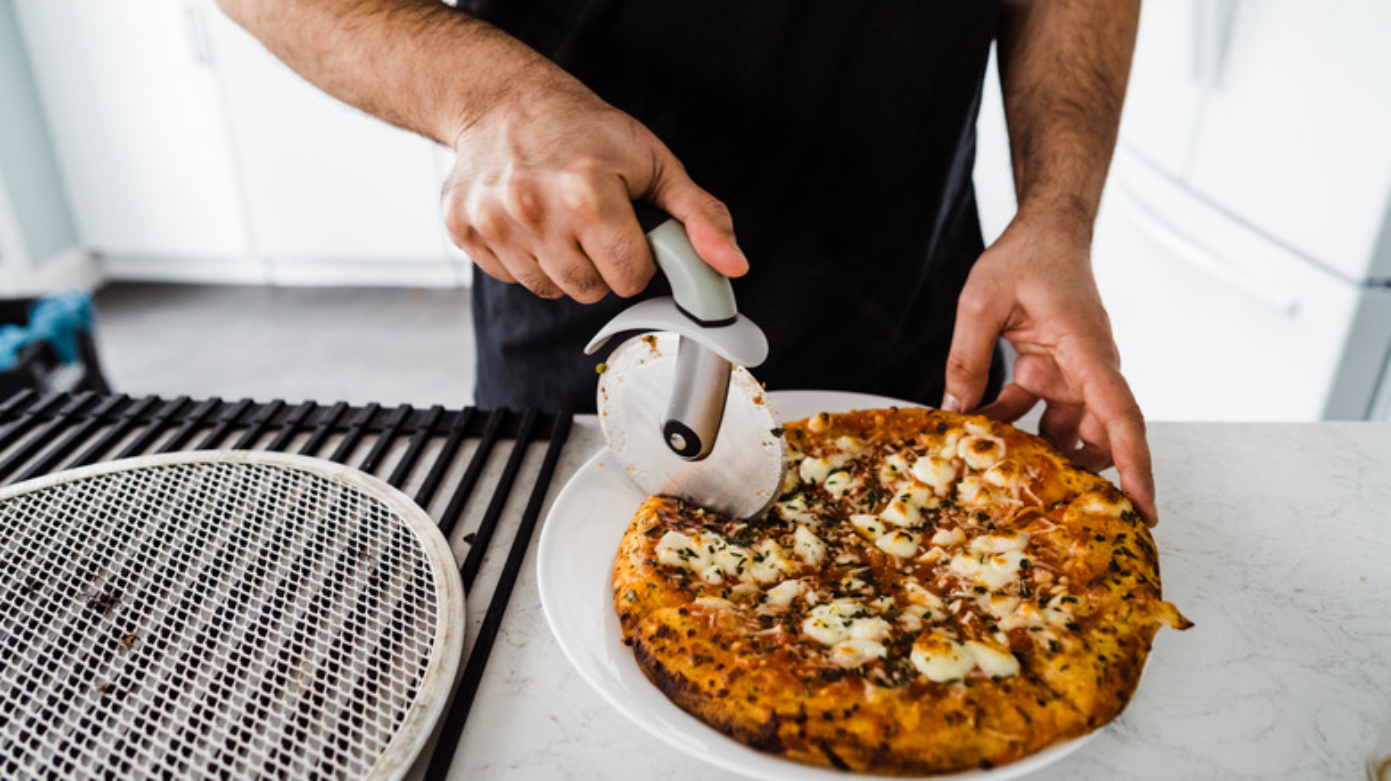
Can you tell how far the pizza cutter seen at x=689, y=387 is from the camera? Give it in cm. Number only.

53.8

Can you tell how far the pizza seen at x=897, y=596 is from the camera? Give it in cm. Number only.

52.6

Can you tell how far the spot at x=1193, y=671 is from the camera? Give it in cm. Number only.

52.4

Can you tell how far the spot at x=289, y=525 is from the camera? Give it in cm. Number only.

58.7

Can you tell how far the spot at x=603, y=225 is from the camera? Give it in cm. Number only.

49.6

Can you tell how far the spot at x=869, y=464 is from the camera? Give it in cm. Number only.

61.5

